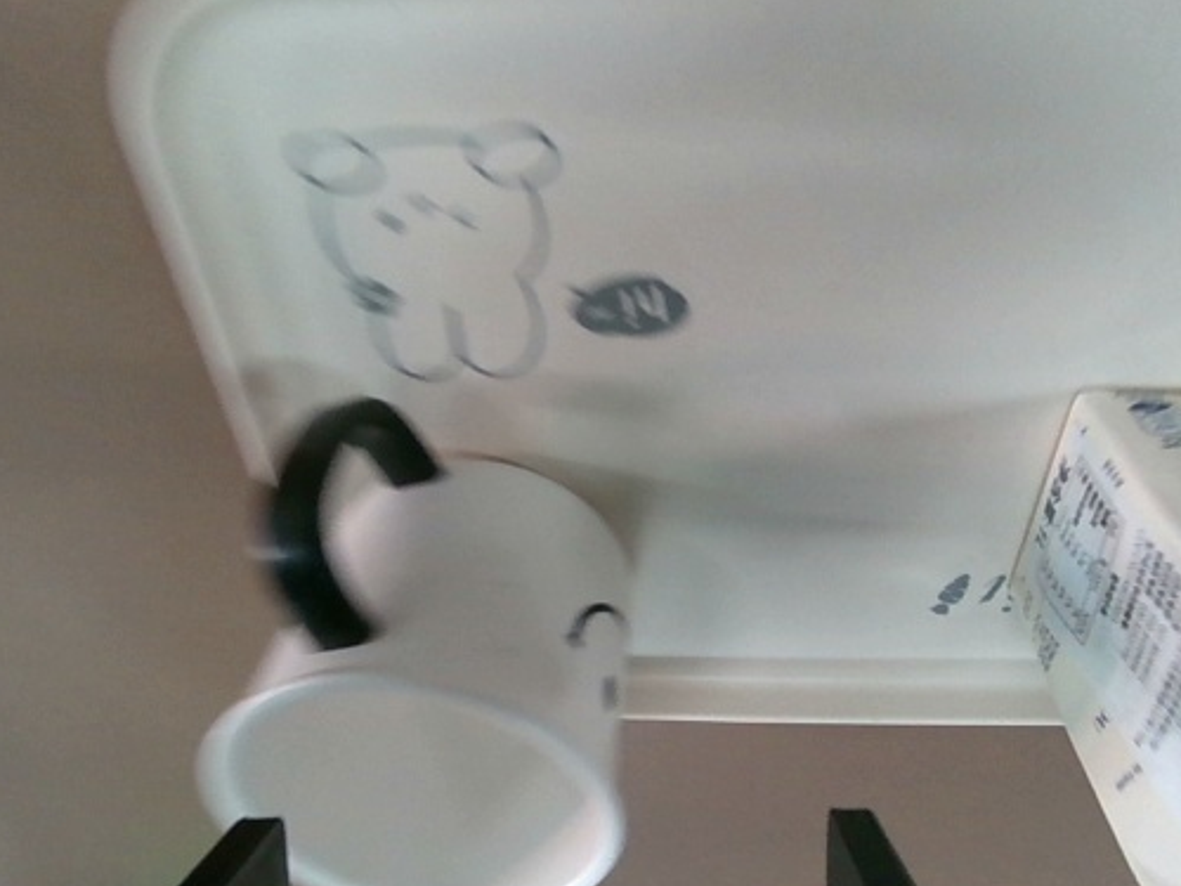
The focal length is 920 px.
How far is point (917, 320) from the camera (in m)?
0.218
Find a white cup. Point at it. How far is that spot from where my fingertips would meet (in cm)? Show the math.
Where the fingertips would meet: pixel (564, 833), depth ~ 16.4 cm
White cup: pixel (459, 821), depth ~ 23.3 cm
Forward = object depth - fingertip depth = 23.3 - 16.4 = 6.9 cm
Right of the fingertips ~ -3.1 cm
Down from the fingertips ~ 2.3 cm
Straight-line distance = sqrt(forward**2 + right**2 + down**2) = sqrt(6.9**2 + (-3.1)**2 + 2.3**2) = 7.9 cm
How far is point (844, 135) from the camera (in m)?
0.194
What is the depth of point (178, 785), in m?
0.364
